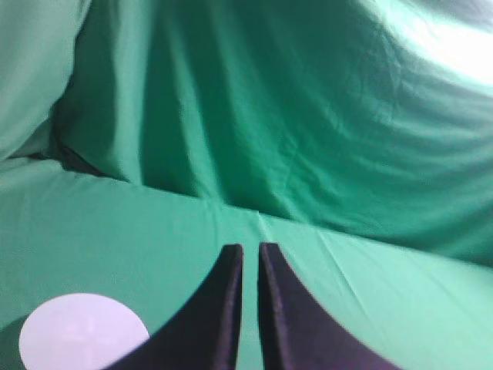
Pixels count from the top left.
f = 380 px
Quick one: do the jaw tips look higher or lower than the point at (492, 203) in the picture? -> Lower
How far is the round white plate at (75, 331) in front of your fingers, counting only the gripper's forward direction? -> 0.181 m
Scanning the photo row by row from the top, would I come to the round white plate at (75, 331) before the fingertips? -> Nope
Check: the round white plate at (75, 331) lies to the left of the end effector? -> Yep
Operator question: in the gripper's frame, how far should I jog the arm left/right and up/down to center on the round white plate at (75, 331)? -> Left by 0.165 m; down by 0.198 m
